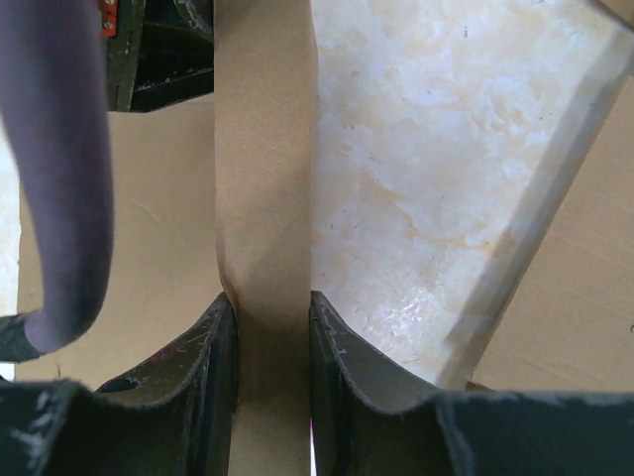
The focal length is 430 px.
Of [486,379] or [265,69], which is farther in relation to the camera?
[486,379]

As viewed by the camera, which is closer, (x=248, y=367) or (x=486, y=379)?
(x=248, y=367)

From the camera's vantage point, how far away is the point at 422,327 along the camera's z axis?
0.886 ft

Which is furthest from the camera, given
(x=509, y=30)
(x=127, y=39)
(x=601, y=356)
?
(x=509, y=30)

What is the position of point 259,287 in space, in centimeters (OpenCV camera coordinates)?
(-1.7, 1.4, 12.5)

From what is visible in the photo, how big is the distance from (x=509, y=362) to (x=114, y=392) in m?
0.223

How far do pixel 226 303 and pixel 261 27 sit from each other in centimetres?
7.9

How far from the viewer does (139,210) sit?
0.831 feet

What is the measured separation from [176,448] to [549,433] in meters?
0.043

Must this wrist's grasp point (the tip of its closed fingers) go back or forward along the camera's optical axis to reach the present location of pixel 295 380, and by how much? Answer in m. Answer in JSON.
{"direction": "back", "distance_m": 0.021}

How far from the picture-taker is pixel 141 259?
0.835ft

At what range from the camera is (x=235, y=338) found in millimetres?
120

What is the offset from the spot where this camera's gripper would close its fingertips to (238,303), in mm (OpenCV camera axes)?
(-9, -2, -22)

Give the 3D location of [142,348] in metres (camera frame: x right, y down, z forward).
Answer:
(-0.108, 0.068, 0.256)

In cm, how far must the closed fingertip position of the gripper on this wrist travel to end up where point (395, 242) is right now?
13.5

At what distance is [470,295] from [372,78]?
143 millimetres

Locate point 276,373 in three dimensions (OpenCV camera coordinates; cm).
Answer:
(-1.2, 4.1, 12.7)

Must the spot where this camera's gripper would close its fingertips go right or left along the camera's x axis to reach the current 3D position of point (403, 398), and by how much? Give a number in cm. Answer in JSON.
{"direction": "right", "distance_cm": 2.8}

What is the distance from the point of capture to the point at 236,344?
0.404 ft

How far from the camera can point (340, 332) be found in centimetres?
10.4

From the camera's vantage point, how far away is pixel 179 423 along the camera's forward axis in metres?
0.054

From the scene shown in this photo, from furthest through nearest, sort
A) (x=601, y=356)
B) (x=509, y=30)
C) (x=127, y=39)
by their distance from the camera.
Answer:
1. (x=509, y=30)
2. (x=601, y=356)
3. (x=127, y=39)

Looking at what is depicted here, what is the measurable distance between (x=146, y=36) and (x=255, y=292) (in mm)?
98

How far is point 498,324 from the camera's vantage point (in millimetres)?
236

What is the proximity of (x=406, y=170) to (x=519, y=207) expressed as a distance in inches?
2.78

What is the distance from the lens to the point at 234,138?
0.121 m
